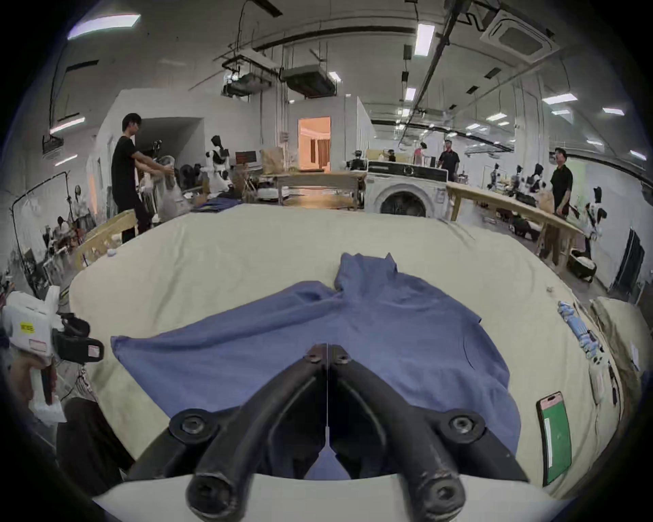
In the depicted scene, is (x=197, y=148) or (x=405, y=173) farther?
(x=197, y=148)

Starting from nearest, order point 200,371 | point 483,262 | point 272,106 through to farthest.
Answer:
point 200,371, point 483,262, point 272,106

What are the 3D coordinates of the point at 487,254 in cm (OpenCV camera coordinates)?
(57.4, -2.3, 53.6)

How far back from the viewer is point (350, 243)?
589 millimetres

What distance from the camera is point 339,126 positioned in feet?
16.798

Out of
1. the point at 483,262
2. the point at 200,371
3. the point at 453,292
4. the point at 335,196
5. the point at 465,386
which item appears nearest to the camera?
the point at 465,386

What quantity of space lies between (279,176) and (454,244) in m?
1.403

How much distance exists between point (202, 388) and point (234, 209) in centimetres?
103.6

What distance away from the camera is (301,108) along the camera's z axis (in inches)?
195.35

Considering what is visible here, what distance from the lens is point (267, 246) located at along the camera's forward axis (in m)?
0.566

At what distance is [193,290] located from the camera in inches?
14.40

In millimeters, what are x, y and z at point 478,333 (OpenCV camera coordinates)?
(253, 121, 242)

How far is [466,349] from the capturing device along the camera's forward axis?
0.227 metres

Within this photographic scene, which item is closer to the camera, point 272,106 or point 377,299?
point 377,299

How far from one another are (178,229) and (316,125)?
650.0 centimetres

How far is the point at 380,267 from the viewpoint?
0.423 metres

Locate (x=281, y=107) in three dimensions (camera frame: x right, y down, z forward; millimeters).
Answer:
(-1437, -4885, 4787)

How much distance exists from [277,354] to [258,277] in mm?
217

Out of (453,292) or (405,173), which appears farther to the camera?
(405,173)

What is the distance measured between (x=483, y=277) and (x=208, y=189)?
206.30 inches

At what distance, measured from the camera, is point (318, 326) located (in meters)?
0.288

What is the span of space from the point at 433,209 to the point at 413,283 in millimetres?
1130

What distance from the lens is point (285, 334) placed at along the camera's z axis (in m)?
0.272
